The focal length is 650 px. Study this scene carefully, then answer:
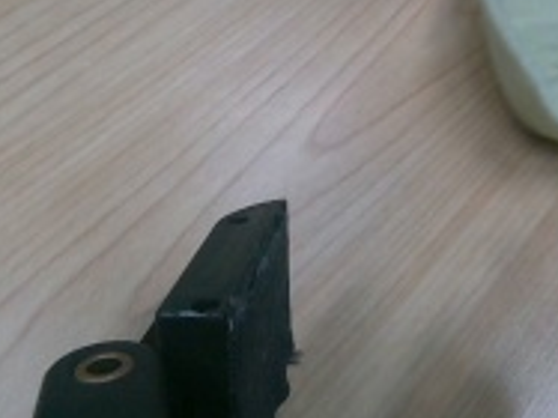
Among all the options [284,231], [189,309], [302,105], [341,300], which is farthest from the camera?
[302,105]

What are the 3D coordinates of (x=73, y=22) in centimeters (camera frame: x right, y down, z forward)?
(-4.5, -4.2, 15.5)

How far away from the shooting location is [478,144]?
141 mm

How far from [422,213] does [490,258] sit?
0.017 m

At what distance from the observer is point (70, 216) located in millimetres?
129

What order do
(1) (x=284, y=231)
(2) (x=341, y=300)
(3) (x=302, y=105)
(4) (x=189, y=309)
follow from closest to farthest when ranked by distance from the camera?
(4) (x=189, y=309)
(1) (x=284, y=231)
(2) (x=341, y=300)
(3) (x=302, y=105)

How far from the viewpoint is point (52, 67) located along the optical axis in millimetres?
148

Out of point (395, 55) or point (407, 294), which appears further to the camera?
point (395, 55)

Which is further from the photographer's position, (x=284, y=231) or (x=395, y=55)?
(x=395, y=55)

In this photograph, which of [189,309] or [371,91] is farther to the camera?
[371,91]

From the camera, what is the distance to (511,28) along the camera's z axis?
141 millimetres

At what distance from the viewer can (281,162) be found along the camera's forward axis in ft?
0.450

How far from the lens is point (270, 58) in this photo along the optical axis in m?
0.152

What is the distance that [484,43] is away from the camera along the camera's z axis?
15.8cm

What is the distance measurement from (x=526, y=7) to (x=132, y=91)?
9.7 centimetres

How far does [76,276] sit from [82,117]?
3.6 centimetres

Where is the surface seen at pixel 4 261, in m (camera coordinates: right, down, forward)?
(-0.049, 0.010, 0.124)

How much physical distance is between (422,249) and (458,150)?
2.7 cm

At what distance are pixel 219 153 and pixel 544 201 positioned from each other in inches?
2.75

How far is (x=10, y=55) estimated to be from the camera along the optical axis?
0.492 feet

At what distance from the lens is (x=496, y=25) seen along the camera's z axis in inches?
5.55

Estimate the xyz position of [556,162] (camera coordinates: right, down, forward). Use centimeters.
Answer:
(6.3, -1.1, 13.9)
